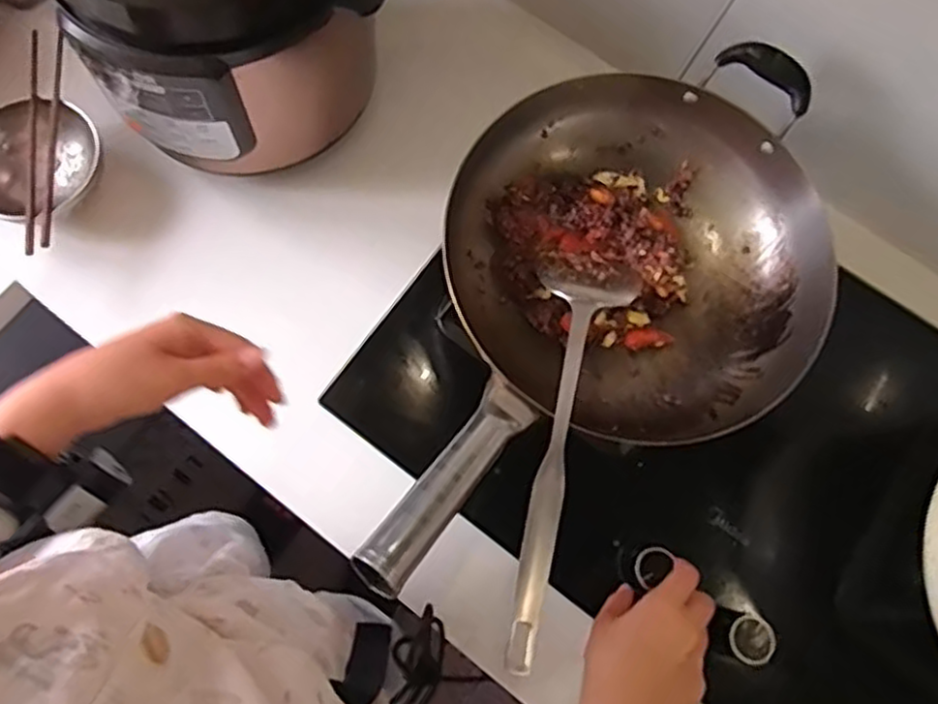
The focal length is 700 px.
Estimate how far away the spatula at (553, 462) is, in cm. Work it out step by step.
Edges: (563, 276), (524, 676)
Real size: about 29.9 cm
Size in the image = sqrt((563 - 524)^2 + (676 - 276)^2) = 402 px
Depth = focal length * real size / size in the image = 700 * 29.9 / 402 = 52.1 cm
